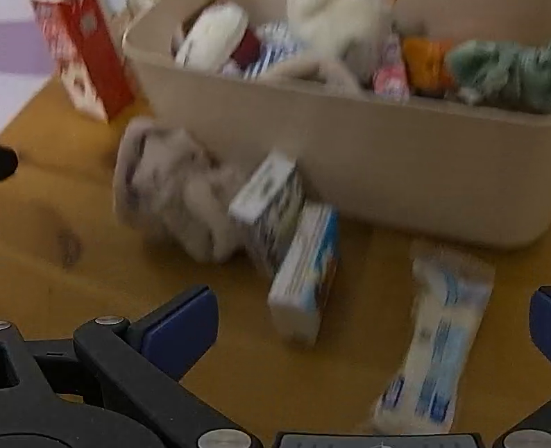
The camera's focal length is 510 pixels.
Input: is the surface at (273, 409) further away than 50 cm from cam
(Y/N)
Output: N
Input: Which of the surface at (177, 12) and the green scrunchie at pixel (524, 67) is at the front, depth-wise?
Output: The green scrunchie at pixel (524, 67), by the look of it.
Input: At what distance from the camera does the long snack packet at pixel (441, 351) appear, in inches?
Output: That's 9.7 in.
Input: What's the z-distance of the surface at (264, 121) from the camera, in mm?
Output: The surface at (264, 121) sits about 273 mm away.
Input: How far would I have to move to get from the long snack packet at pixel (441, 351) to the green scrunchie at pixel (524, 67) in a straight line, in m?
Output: Best guess: 0.157 m.
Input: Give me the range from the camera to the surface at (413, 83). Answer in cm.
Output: Depth: 35.8 cm.
